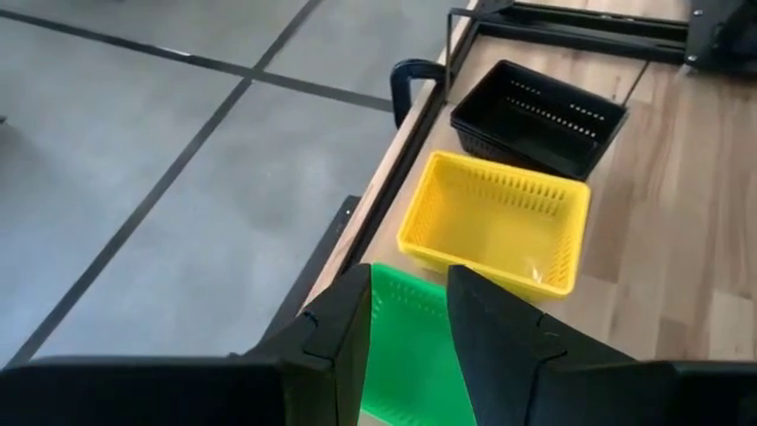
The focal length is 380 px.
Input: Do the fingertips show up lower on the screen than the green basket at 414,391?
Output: no
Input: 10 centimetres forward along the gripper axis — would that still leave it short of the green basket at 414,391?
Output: yes
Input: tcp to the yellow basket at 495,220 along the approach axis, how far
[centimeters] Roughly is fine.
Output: ~30 centimetres
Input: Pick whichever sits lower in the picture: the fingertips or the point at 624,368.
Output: the point at 624,368
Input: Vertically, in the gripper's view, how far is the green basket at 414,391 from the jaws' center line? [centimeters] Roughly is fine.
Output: 21 centimetres down
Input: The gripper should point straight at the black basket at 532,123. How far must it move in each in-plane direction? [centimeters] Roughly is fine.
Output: 18 centimetres right, 0 centimetres up
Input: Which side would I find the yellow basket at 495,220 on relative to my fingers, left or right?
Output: right
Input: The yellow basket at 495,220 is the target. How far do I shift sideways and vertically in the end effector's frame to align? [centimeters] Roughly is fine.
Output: 11 centimetres right, 9 centimetres down
